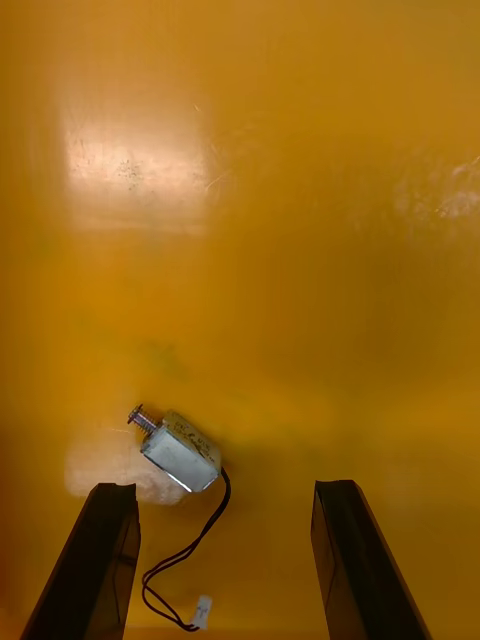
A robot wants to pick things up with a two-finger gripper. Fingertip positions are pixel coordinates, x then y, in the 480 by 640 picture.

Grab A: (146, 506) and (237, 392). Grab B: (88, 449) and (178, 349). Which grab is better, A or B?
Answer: A

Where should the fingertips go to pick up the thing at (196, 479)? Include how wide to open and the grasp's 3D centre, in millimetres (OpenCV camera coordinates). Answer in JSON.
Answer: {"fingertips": [[133, 476], [213, 398]], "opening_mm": 35, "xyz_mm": [-17, 37, 114]}

